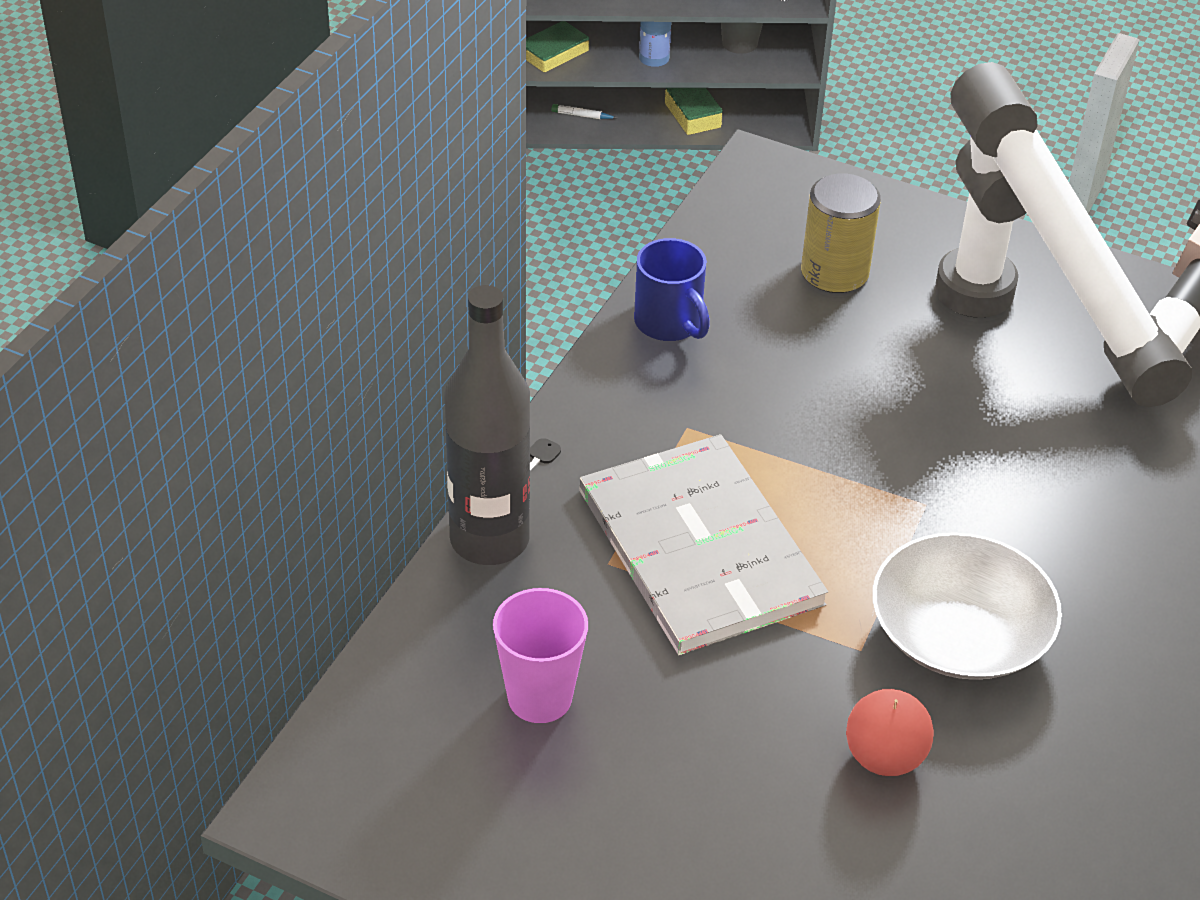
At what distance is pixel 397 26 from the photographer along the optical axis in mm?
2228

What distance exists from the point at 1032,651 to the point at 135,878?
1052 millimetres

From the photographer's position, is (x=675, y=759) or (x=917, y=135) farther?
(x=917, y=135)

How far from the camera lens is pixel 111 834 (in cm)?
226.1

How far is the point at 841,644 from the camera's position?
193.1cm

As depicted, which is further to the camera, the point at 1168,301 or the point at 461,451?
the point at 1168,301

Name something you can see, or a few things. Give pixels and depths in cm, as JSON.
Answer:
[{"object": "can", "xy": [840, 232], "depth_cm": 220.8}, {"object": "bowl", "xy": [966, 605], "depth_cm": 196.3}]

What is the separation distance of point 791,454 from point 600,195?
1.561 meters

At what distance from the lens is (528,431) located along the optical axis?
6.238ft

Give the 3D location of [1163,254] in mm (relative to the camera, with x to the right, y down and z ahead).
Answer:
(934, -324, 3517)

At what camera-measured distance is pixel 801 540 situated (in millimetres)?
2020

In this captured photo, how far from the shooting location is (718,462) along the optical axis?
206.3 centimetres

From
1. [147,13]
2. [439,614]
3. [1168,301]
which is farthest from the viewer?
[147,13]

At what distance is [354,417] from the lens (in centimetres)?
246.6

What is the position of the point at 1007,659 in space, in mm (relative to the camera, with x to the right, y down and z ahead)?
(367, 189, 1912)

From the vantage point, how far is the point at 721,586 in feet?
6.400

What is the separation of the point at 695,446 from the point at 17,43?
2.240 meters

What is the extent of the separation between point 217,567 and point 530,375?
3.513 ft
